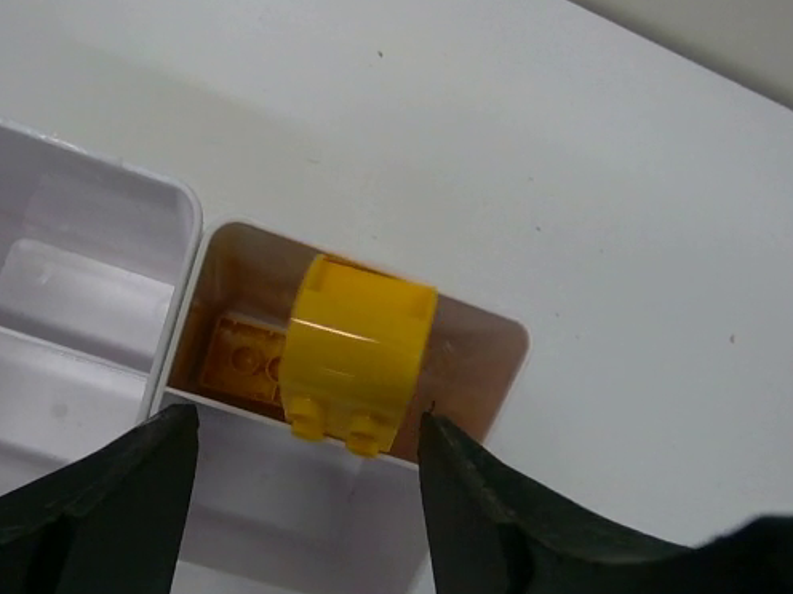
In the camera's frame, moving the yellow lego at (362, 352) to where the orange-brown lego at (237, 358) is takes 4.8 centimetres to the left, 0.2 centimetres down and 12.1 centimetres forward.
Carrying the orange-brown lego at (237, 358) to the white divided tray at (59, 294) means a horizontal move to the left in the frame.
versus the white divided tray at (59, 294), the yellow lego at (362, 352) in camera depth: closer
